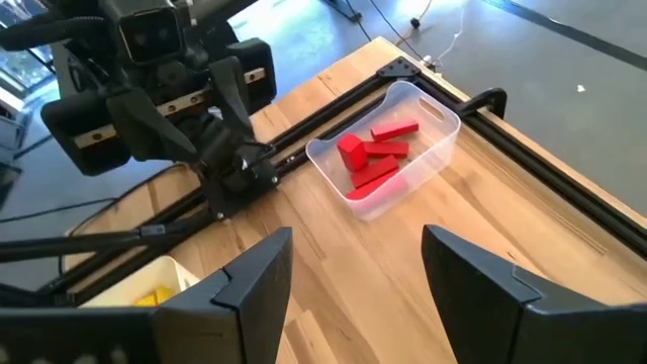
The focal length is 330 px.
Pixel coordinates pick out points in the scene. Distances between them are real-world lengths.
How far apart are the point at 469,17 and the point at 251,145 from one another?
1989 millimetres

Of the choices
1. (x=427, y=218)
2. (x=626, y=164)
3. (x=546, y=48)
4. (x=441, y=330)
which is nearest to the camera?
(x=441, y=330)

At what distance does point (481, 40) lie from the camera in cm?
187.9

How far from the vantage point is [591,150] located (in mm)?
1367

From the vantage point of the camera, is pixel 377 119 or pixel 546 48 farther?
pixel 546 48

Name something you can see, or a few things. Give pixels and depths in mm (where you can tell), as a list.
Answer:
- clear bin [437,106]
- red blocks [376,166]: 526 mm

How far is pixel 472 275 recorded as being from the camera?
0.246 ft

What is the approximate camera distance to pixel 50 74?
302.0 cm

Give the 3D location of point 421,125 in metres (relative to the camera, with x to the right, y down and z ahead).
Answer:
(0.153, -0.096, 0.553)

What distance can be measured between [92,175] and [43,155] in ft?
9.411

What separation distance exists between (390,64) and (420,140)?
183 mm

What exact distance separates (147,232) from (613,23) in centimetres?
230.2

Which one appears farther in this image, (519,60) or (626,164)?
(519,60)

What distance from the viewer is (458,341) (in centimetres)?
8.3

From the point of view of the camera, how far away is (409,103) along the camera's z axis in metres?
0.555

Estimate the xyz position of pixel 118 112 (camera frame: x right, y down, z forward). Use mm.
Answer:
(-156, -52, 239)

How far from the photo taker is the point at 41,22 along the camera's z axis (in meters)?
0.258

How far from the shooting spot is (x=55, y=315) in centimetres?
3.6
